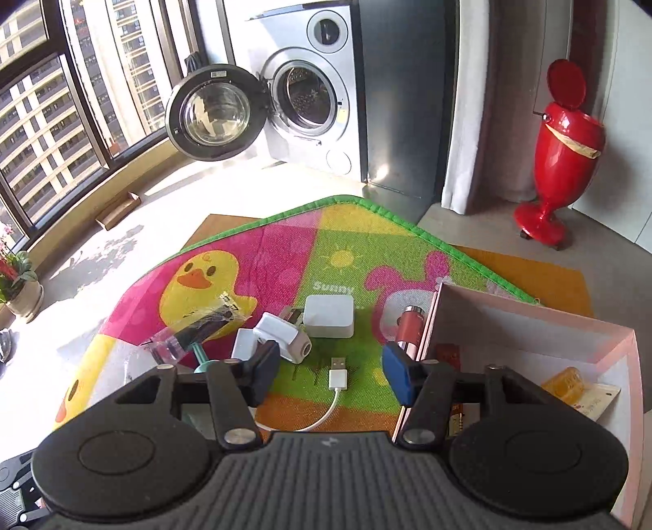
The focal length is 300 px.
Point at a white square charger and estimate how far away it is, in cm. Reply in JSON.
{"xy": [329, 316], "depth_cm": 26.0}
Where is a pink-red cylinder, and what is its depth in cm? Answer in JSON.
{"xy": [410, 330], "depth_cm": 24.9}
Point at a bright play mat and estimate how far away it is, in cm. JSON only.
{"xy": [310, 245], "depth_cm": 34.9}
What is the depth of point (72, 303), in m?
1.079
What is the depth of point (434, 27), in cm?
67.4
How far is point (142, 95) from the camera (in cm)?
150.9
